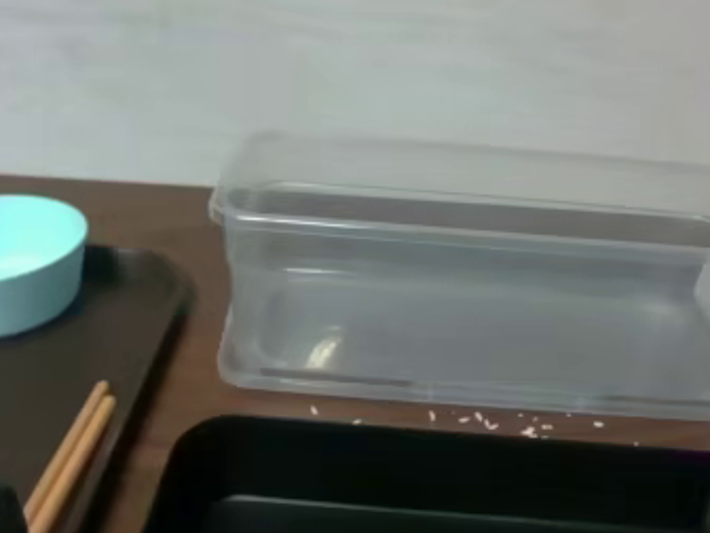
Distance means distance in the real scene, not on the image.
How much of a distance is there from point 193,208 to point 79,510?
0.329m

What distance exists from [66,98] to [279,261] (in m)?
0.344

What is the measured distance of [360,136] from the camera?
59.9cm

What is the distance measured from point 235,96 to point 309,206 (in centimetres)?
24.3

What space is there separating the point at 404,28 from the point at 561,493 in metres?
0.388

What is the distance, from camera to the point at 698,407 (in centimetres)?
38.2

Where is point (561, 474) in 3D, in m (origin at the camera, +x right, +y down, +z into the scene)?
(0.091, 0.092, 0.300)

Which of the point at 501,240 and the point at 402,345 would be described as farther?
the point at 402,345

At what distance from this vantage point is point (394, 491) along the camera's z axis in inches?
12.05

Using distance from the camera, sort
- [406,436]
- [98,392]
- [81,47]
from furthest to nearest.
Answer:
1. [81,47]
2. [98,392]
3. [406,436]

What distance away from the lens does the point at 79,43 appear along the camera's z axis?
1.853 feet

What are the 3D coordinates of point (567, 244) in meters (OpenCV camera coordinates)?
(0.105, -0.011, 0.342)

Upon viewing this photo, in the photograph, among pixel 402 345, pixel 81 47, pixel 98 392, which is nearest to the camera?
pixel 98 392

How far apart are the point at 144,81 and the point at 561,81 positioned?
34.8cm

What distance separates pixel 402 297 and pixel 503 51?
0.236 m

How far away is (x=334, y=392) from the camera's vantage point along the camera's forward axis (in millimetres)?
375

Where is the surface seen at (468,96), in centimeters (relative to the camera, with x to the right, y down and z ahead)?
(9.5, -14.2, 58.1)

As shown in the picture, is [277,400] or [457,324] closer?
[277,400]

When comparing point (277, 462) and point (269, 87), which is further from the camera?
point (269, 87)

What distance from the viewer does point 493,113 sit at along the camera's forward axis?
587 millimetres

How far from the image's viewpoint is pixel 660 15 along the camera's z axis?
546mm

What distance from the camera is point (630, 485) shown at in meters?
0.300

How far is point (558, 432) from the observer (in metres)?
0.360
